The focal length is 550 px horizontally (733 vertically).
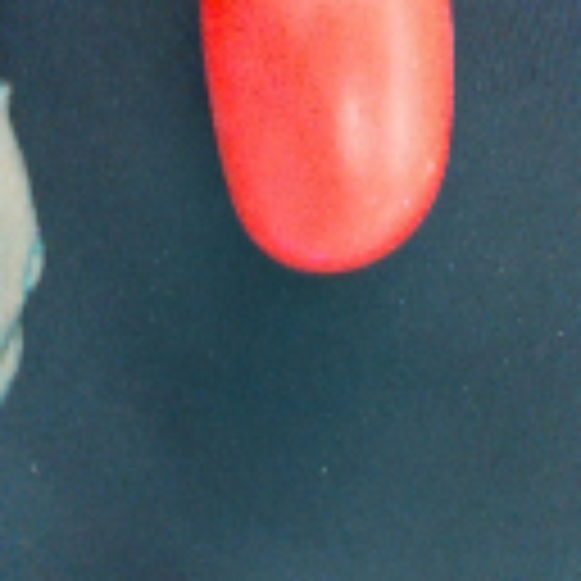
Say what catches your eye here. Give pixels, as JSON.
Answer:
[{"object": "fruit", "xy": [329, 124]}]

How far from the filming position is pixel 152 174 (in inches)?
5.43

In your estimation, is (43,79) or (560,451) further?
(560,451)

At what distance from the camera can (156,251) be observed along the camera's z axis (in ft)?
0.481

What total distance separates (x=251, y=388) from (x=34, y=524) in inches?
3.32

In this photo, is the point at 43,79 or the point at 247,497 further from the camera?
the point at 247,497

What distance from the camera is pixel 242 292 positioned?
15.2 cm

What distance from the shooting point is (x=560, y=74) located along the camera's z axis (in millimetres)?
132

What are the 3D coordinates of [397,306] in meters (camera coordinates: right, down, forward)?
(0.030, 0.002, 0.157)

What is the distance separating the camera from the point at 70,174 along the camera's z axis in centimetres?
13.7

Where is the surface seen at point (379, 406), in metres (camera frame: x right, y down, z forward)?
(0.028, 0.026, 0.171)

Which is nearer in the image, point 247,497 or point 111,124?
point 111,124

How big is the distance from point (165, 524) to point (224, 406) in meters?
0.043

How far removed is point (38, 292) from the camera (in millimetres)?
150

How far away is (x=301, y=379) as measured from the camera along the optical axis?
16.5 cm

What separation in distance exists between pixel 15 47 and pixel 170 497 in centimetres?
11.0

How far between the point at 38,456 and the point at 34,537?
0.094 ft

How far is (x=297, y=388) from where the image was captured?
166 mm
